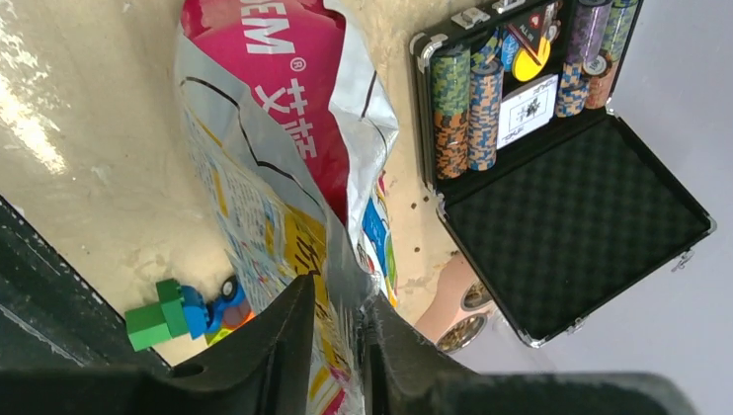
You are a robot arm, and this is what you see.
Looking through the camera, point (567, 340) is about 96.2 centimetres away.
The depth offset of point (708, 270) relative to point (86, 77) is 33.3 centimetres.
Point (86, 77) and point (18, 61) are 3.8 centimetres apart.
